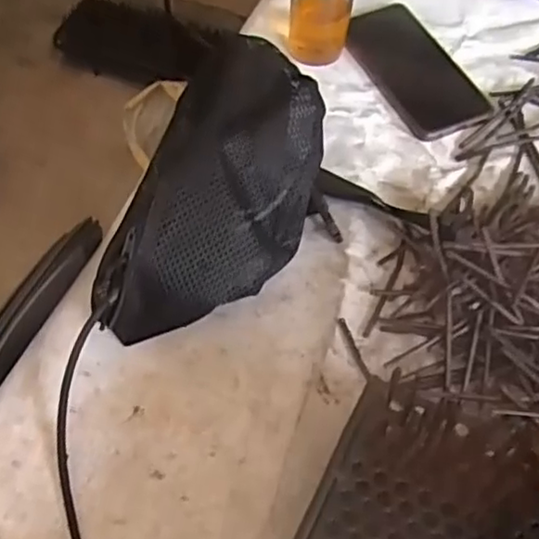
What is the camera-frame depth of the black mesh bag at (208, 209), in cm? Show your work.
Edges: (272, 45), (123, 345)
Actual size across the line of sight ~ 24.7 cm
Apparent size = sqrt((272 - 123)**2 + (345 - 45)**2) = 335 px
Focal length ~ 650 px
Distance from the camera = focal length * actual size / apparent size = 650 * 24.7 / 335 = 47.9 cm
